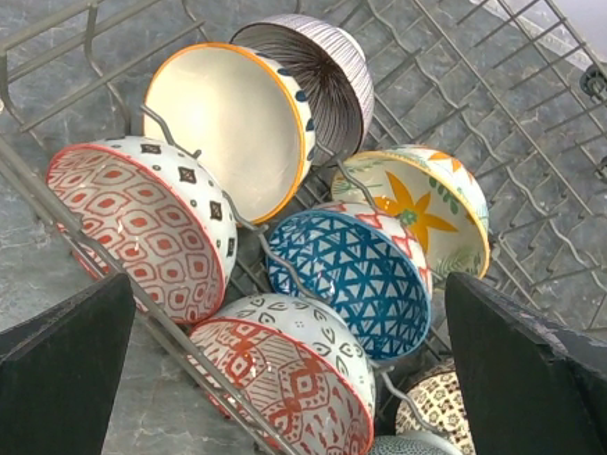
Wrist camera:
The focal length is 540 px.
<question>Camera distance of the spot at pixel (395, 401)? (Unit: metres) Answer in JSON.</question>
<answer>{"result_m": 0.375}</answer>
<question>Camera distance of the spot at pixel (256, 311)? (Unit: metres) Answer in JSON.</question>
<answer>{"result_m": 0.281}</answer>
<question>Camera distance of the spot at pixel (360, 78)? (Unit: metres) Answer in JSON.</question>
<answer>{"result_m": 0.327}</answer>
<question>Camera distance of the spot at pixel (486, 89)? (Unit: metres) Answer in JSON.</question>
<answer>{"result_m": 0.547}</answer>
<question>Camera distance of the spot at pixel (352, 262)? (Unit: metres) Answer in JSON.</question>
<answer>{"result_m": 0.361}</answer>
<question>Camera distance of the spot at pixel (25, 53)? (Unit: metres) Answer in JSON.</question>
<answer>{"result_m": 0.354}</answer>
